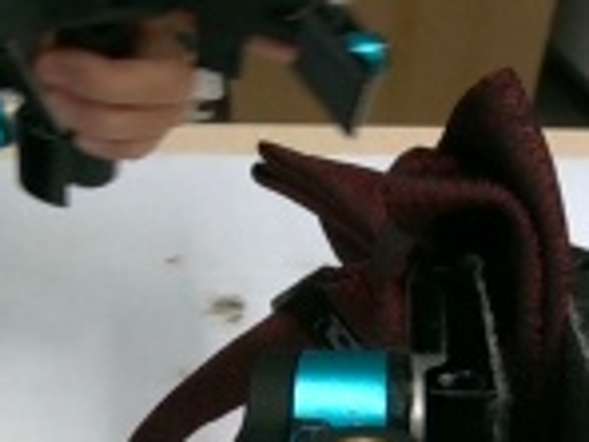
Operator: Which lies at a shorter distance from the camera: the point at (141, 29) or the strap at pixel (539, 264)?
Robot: the strap at pixel (539, 264)
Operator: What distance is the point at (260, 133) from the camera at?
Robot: 65.8 centimetres
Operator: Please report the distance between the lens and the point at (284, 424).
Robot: 8.2 centimetres
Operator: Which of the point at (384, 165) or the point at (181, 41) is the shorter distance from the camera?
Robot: the point at (181, 41)
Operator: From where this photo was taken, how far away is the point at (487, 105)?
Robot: 10.9 centimetres
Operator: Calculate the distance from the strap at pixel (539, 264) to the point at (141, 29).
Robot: 23.9 centimetres
